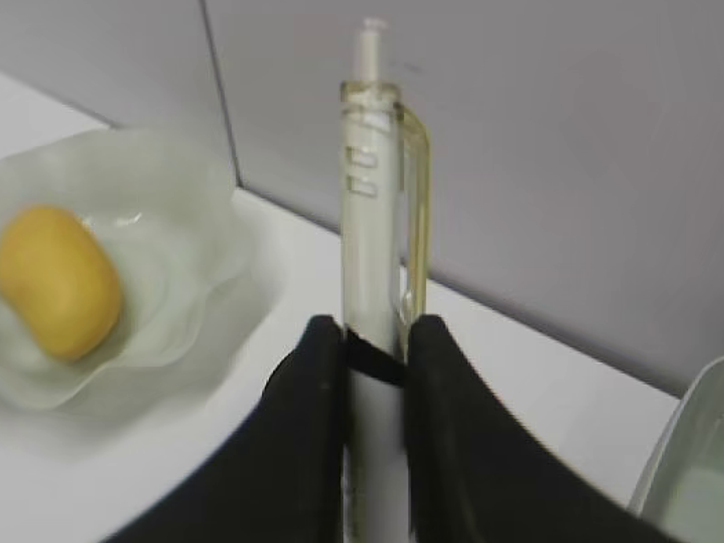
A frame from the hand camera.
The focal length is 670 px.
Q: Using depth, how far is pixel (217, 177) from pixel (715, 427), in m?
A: roughly 0.358 metres
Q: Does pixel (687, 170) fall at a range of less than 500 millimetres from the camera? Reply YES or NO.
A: YES
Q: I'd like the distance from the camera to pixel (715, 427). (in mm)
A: roughly 379 millimetres
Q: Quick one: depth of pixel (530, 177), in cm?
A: roughly 38.4 centimetres
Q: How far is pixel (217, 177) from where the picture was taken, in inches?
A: roughly 19.4 inches
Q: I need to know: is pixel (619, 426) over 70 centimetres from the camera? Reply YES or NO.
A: NO
